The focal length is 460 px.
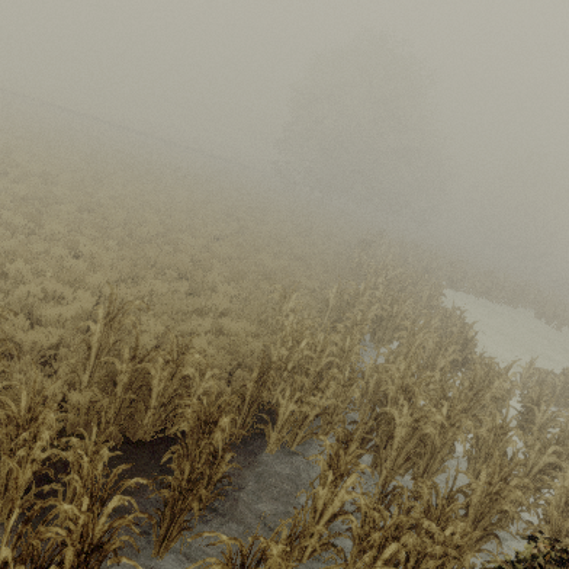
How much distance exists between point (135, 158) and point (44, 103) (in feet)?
55.7

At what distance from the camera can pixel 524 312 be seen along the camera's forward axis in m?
34.5

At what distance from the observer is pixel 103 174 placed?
74.7 ft

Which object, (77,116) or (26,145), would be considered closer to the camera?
(26,145)

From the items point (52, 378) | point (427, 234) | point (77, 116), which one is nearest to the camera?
point (52, 378)

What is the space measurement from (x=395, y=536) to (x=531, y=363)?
1281cm

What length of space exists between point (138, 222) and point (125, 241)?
10.1ft

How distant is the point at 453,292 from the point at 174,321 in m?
24.4

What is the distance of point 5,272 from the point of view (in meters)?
10.6

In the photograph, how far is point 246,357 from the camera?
10553mm

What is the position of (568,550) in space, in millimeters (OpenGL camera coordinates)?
(3229, -2960, -5632)

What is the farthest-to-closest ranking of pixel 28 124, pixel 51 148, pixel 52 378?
pixel 28 124 → pixel 51 148 → pixel 52 378

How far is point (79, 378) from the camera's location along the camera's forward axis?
7.54 m

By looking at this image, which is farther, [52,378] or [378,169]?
[378,169]

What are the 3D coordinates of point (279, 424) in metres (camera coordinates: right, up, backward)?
(-0.06, -2.28, -8.22)

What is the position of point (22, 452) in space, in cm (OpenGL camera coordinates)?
(-264, -164, -507)

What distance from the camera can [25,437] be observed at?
5309 mm

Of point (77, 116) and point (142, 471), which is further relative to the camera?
point (77, 116)
